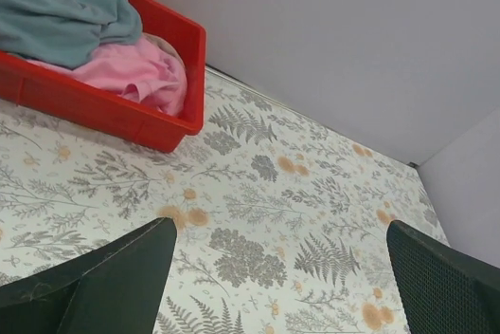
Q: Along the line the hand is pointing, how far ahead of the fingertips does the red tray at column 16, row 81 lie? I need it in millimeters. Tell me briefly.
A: About 285 mm along the axis.
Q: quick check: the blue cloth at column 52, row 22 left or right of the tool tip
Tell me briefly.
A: Confirmed: left.
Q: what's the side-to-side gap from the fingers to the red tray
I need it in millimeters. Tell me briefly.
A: It comes to 314 mm left.
